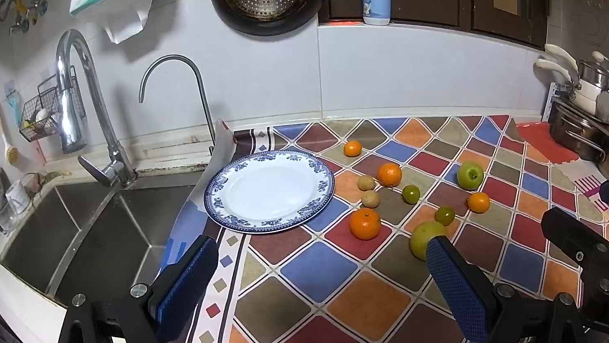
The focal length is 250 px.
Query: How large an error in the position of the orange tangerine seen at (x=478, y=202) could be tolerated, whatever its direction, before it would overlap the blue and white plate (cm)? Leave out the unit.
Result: 21
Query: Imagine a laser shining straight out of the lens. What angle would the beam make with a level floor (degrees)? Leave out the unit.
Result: 34
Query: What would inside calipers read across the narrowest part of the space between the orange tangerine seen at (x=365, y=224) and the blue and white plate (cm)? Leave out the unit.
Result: 6
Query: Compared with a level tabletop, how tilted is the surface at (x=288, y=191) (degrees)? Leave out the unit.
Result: 2
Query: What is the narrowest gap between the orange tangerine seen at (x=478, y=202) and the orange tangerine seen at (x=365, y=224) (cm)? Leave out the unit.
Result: 15
